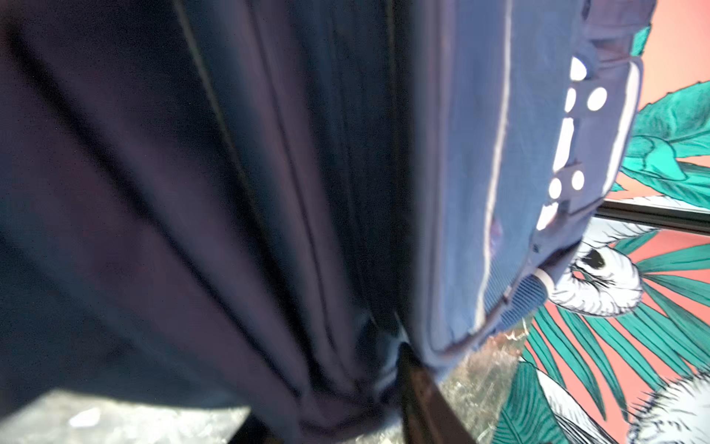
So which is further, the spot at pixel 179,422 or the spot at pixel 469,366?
The spot at pixel 469,366
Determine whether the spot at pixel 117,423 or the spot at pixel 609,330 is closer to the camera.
The spot at pixel 117,423
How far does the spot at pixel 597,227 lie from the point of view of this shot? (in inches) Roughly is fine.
Around 23in
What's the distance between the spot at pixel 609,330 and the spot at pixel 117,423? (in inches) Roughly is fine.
Around 29in
